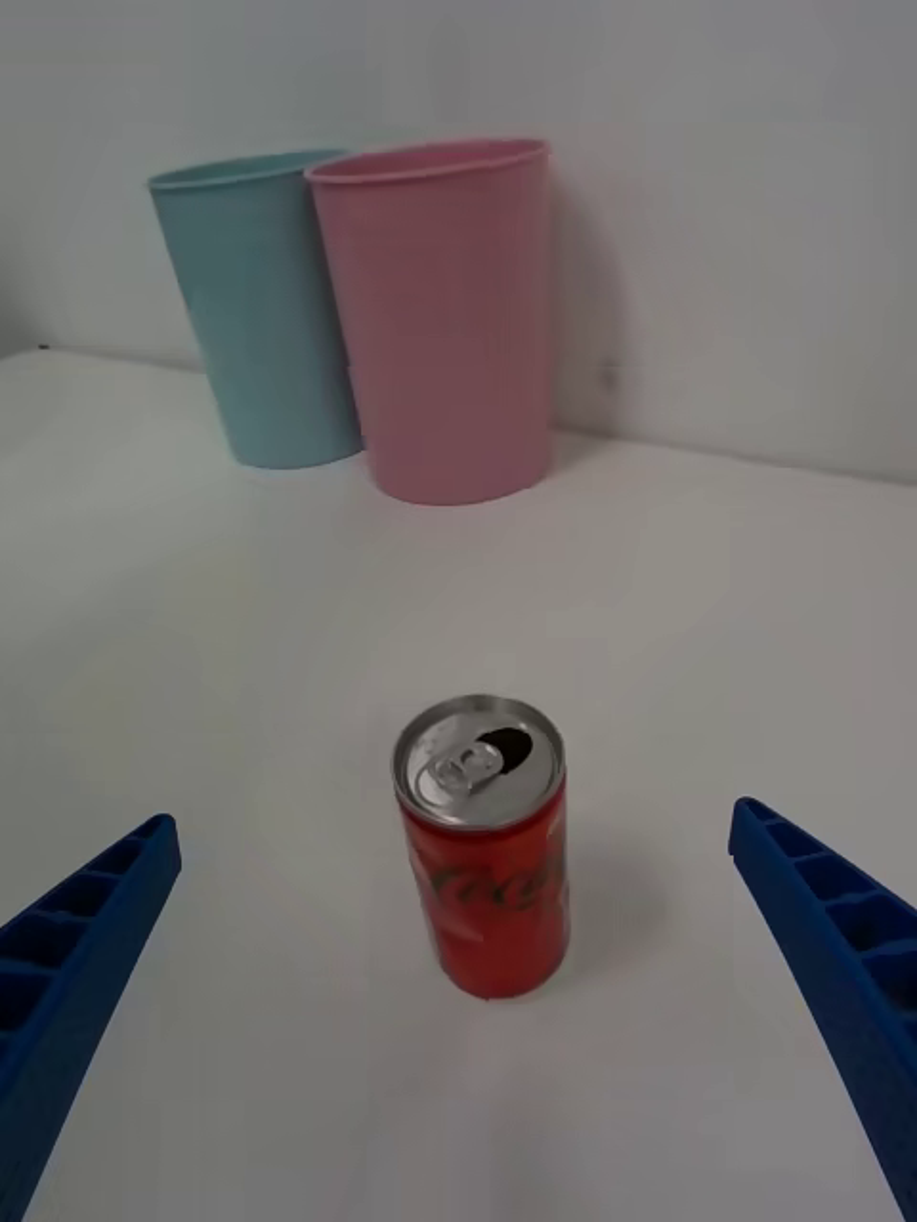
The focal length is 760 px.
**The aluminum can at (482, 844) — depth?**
~0.210 meters.

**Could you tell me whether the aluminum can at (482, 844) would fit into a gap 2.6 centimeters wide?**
Nope.

